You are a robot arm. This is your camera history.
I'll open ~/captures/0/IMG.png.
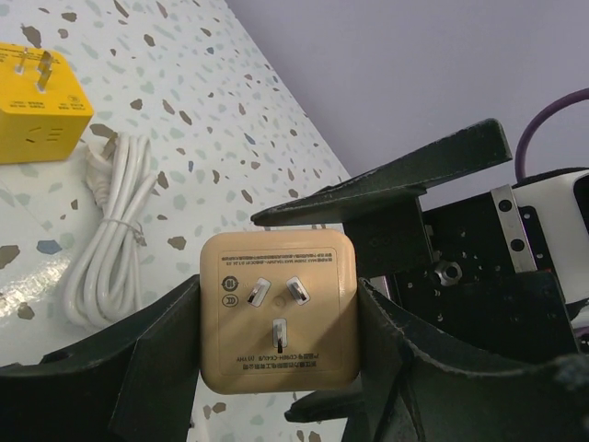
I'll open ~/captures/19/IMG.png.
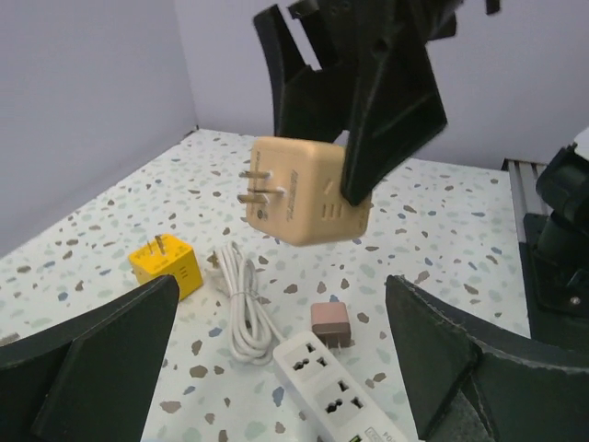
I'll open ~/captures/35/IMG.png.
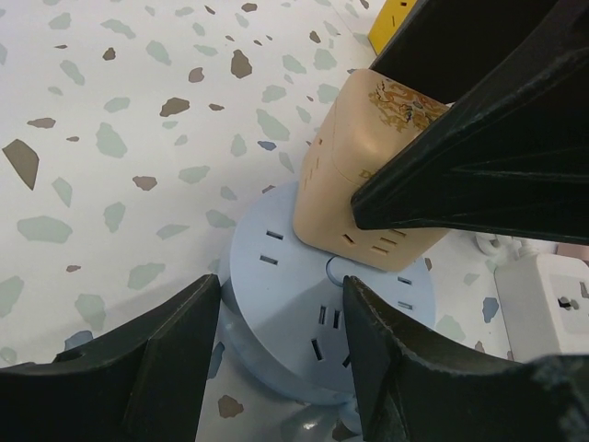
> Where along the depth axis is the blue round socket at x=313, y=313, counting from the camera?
144mm
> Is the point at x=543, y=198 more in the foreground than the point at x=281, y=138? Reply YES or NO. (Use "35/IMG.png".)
YES
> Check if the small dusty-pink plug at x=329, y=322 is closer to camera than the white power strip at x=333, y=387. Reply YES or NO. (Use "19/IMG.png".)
NO
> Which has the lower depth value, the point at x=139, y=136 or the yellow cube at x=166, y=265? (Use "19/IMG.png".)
The yellow cube at x=166, y=265
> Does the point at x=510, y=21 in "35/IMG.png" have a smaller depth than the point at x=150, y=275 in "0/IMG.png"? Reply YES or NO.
YES
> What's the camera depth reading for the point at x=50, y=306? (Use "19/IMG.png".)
449mm
